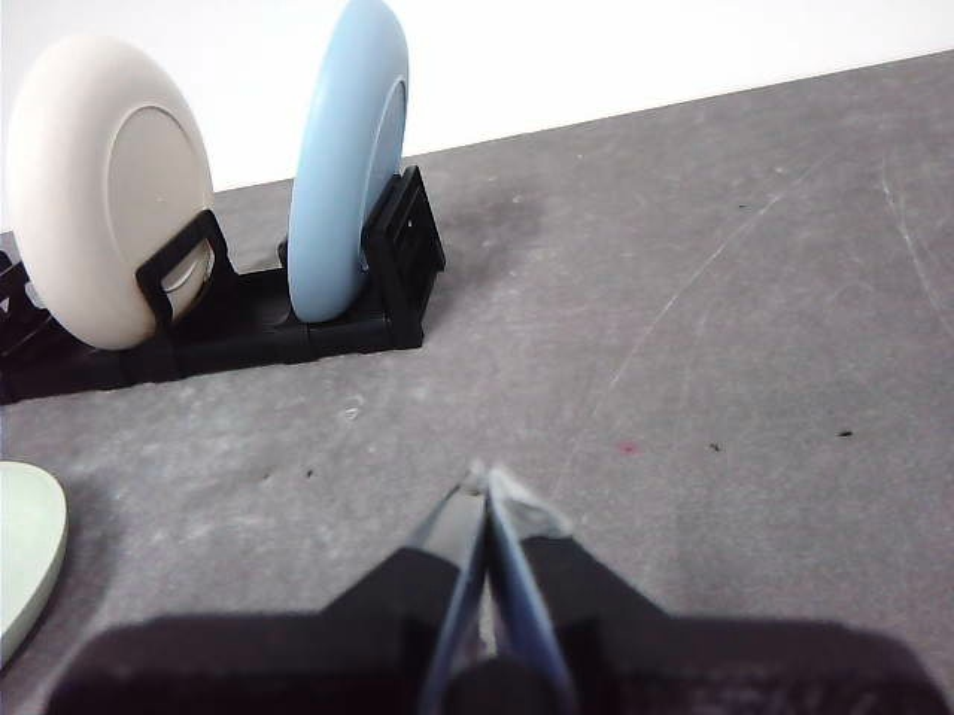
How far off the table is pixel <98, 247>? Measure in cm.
It's 10.3 cm up.
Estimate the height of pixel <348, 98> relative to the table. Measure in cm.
Its height is 15.1 cm.
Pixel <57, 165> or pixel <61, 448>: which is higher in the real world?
Pixel <57, 165> is higher.
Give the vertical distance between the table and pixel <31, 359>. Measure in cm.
It's 1.9 cm up.
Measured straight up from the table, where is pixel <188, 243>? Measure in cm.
Its height is 6.8 cm.
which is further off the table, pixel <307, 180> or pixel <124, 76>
Pixel <124, 76> is higher.
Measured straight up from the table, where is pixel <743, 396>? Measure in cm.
It's 0.0 cm up.
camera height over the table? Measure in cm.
It's 21.3 cm up.
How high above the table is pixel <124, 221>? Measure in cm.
Its height is 10.7 cm.
